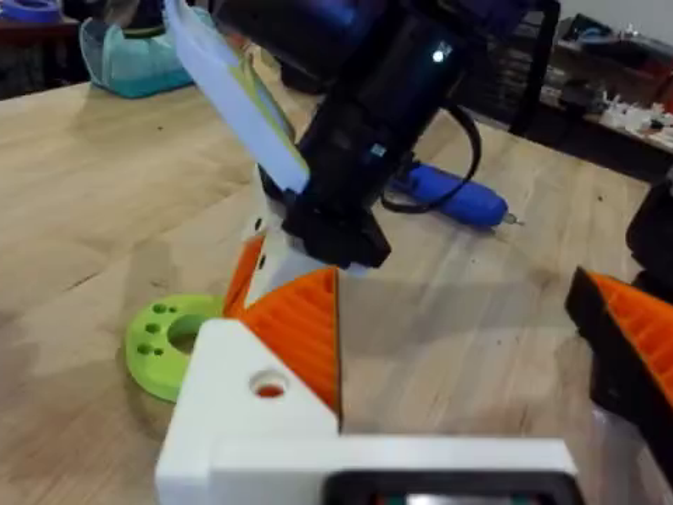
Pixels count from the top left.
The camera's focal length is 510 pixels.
Can you see whether the point at (32, 212) or the point at (306, 244) is farther from the camera? Answer in a sentence. My answer is the point at (32, 212).
So how far away from us is the point at (478, 250) in this picture? Tell me briefly. Somewhere near 57.4 cm.
please estimate depth for the point at (58, 218)
Tell me briefly. Depth: 46.2 cm.
Which one is closer up, the point at (463, 321) or the point at (612, 90)? Tell me briefly. The point at (463, 321), it seems.
distance from camera to the point at (627, 434)? Tell me briefly. Estimated at 38.8 cm.
